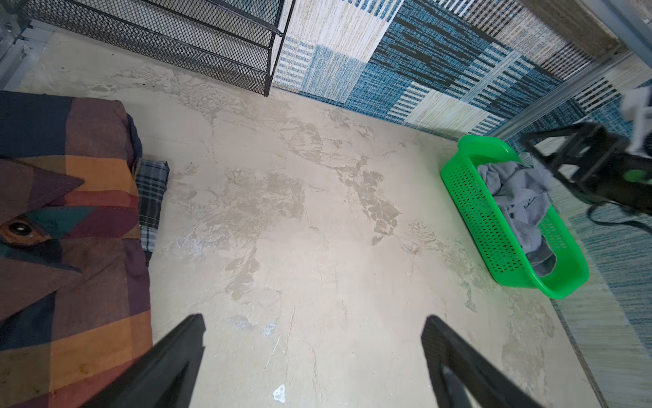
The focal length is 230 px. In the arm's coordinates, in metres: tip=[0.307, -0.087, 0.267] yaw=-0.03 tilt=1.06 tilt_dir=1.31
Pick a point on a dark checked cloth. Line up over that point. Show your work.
Dark checked cloth: pixel (155, 170)
Where the gripper would land: (237, 342)
Gap right in the image ≈ -0.144 m
Gap up in the image ≈ 0.188 m
Image right, in the arm's axes = (cos(yaw), sin(yaw)) = (cos(-0.03), sin(-0.03)) = (1.000, -0.030)
Image up, in the arm's axes = (-sin(yaw), cos(yaw)) = (0.030, 1.000)
Move = gap right * image right + gap up * image up = -0.144 * (1.000, -0.030) + 0.188 * (0.030, 1.000) = (-0.138, 0.192) m
Goal = tip + move = (0.307, -0.087) + (-0.138, 0.192) = (0.169, 0.105) m
Distance to move = sqrt((-0.138)^2 + 0.192^2) = 0.236 m
Lined up before the move (within 0.02 m)? 0.236 >= 0.02, so no
